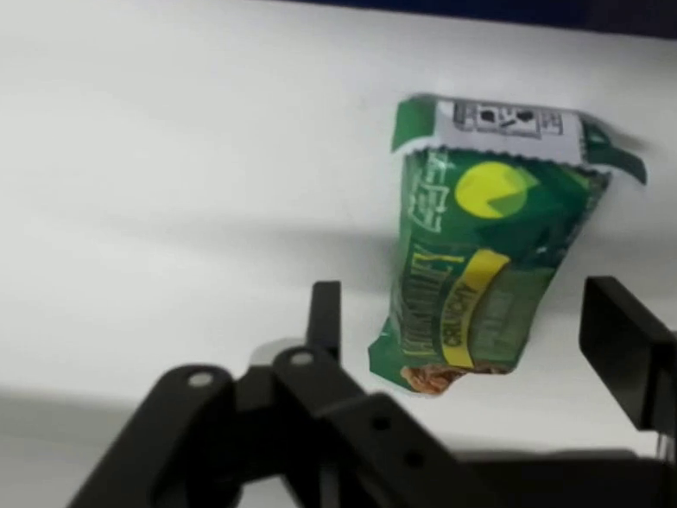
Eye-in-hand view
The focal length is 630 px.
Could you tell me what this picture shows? A green snack wrapper with a yellow circle and a yellow stripe lies on a white surface between two black gripper fingers.
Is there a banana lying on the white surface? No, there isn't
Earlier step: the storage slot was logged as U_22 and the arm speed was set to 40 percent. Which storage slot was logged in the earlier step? U_22
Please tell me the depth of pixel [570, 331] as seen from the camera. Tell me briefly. The photo places pixel [570, 331] at a depth of 8.5 inches.
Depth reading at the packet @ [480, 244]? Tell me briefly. The packet @ [480, 244] lies at roughly 5.5 inches from the camera.
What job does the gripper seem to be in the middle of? It seems to be lining up to pick up a wrapped snack.
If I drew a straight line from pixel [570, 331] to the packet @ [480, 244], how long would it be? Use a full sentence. The actual distance between pixel [570, 331] and the packet @ [480, 244] is close to 3.7 inches.
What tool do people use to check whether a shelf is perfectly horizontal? A spirit level
